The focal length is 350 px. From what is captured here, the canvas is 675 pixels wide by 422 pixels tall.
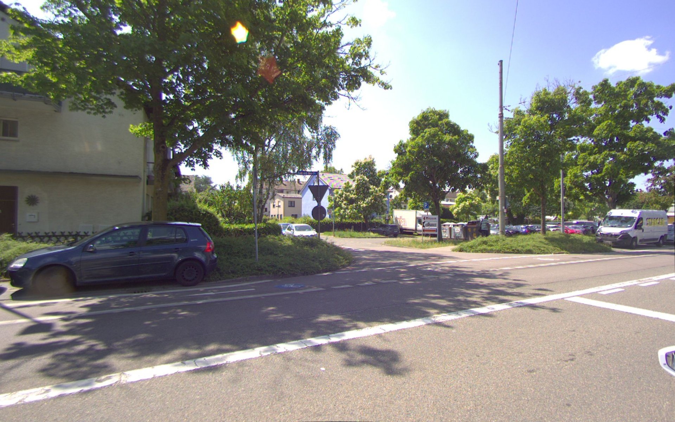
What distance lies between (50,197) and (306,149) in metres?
11.9

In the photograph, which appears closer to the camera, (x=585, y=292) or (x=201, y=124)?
(x=585, y=292)

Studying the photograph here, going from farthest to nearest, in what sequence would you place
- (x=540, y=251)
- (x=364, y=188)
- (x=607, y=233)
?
(x=364, y=188) > (x=607, y=233) > (x=540, y=251)

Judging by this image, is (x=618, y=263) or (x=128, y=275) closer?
(x=128, y=275)

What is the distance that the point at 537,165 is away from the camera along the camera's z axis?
20.5m

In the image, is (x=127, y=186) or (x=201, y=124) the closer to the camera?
(x=201, y=124)

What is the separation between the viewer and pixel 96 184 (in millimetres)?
15480

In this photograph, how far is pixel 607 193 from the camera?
27.4 metres

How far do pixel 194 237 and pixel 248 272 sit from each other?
5.72 ft

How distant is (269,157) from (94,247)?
33.7 ft

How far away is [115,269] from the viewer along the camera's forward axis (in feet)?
25.0

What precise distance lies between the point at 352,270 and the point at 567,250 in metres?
13.3

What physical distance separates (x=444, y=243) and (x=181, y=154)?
1674cm

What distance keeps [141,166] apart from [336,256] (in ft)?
36.2

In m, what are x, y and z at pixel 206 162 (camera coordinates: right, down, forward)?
(-4.85, -1.77, 12.53)

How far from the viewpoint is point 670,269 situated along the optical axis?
10284 mm

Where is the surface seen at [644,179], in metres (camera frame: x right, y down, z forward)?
(29.80, -3.18, 33.88)

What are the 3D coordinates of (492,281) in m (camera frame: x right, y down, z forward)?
(3.57, 1.53, 8.11)

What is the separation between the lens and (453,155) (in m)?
24.8

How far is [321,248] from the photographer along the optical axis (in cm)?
1258

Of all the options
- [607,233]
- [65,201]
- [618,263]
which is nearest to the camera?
[618,263]

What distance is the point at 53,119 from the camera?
14896 millimetres

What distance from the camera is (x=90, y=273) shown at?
24.5 feet
